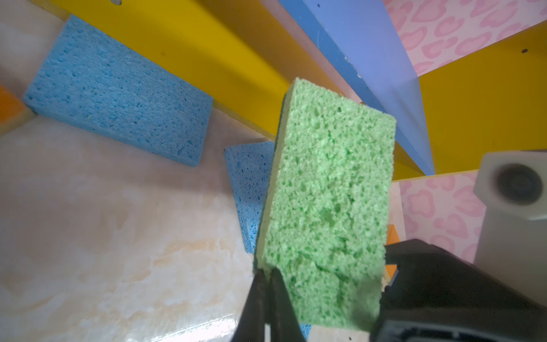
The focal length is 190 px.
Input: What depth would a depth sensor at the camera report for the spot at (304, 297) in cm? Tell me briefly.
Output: Around 9.1 centimetres.
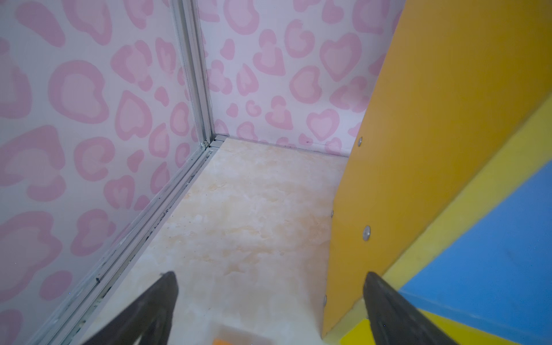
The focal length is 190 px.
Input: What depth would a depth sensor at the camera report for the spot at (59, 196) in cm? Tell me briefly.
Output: Around 23.8 centimetres.
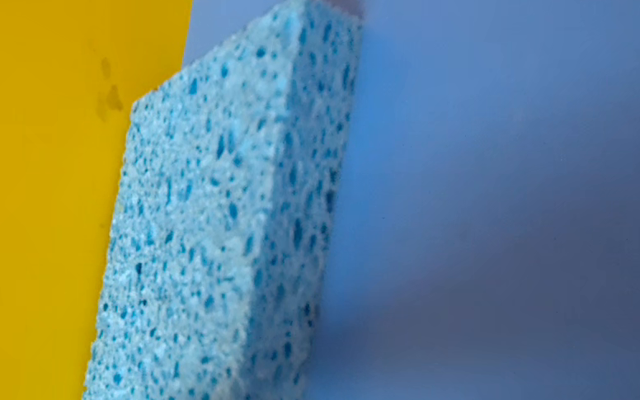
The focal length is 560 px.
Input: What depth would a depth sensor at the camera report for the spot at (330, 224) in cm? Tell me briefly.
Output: Around 11.5 centimetres.
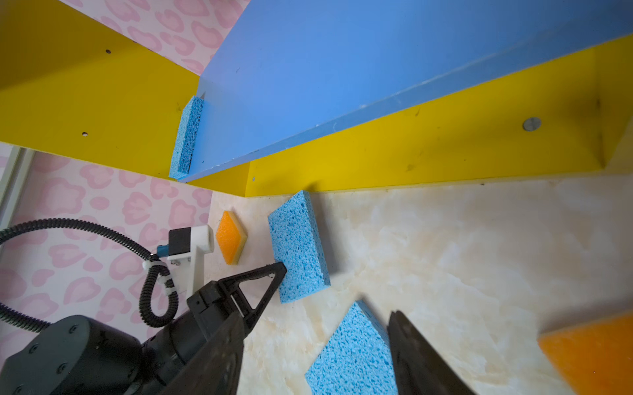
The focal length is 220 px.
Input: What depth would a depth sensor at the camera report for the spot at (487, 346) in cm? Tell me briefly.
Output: Around 16.4 centimetres.
